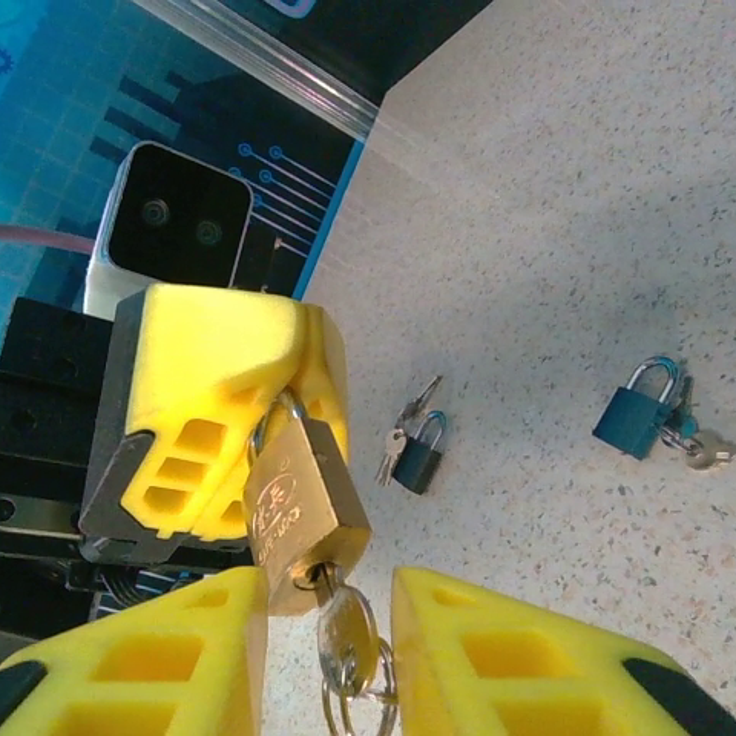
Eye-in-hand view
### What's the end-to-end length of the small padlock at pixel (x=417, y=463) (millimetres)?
52 millimetres

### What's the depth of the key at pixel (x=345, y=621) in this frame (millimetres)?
88 millimetres

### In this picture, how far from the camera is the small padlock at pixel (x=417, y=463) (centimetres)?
36.3 centimetres

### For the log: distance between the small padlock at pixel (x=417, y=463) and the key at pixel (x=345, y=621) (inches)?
11.1 inches

